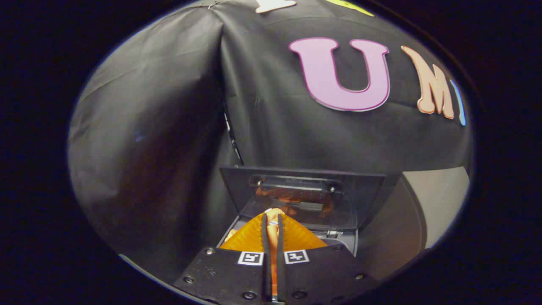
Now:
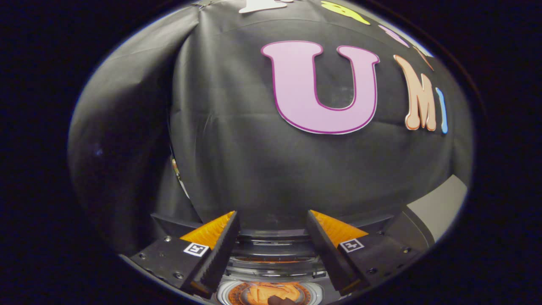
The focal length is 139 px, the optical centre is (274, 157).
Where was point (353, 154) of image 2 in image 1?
[372, 128]
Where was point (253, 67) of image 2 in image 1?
[285, 59]
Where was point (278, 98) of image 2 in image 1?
[308, 83]
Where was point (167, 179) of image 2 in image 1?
[224, 147]
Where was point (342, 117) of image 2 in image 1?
[360, 98]
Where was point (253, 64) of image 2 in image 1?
[284, 57]
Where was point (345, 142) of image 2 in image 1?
[367, 119]
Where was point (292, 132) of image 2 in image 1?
[321, 109]
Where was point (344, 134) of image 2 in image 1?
[364, 111]
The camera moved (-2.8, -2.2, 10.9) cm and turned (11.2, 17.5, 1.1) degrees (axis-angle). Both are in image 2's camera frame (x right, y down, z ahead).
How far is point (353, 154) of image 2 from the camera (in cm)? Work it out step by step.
In image 1: (372, 128)
Lens distortion: too large to triangulate
Depth by eye ≈ 33.1 cm
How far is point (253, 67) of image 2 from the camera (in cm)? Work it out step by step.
In image 1: (285, 59)
Lens distortion: too large to triangulate
Depth by eye ≈ 27.2 cm
